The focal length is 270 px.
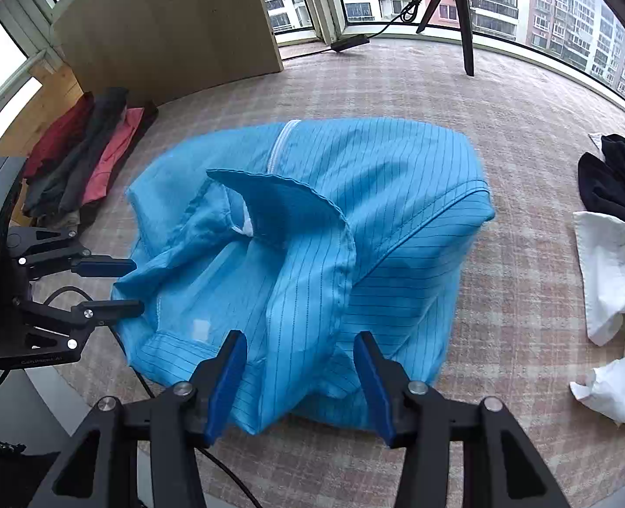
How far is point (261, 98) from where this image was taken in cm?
35.2

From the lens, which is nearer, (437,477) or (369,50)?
(437,477)

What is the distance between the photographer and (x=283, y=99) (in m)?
0.335

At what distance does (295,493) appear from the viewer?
0.133 meters

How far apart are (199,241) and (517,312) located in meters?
0.245

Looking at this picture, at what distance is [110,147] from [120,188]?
0.091 meters

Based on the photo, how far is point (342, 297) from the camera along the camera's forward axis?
0.108 m

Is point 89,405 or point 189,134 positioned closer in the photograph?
point 89,405

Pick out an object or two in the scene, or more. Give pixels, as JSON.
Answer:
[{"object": "tripod", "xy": [464, 14]}, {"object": "wooden board", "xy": [167, 27]}]

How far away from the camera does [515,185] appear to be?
0.202 meters

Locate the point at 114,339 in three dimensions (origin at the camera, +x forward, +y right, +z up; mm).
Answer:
(225, -217, -92)

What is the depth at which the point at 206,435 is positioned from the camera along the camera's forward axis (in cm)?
5.7

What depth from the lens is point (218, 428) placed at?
0.065 meters

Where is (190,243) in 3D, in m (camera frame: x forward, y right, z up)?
(0.178, -0.086, 0.008)

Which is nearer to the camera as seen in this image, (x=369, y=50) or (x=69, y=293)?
(x=69, y=293)

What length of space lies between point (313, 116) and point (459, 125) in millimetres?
174

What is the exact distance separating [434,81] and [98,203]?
547 millimetres

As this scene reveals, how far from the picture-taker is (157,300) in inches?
6.76
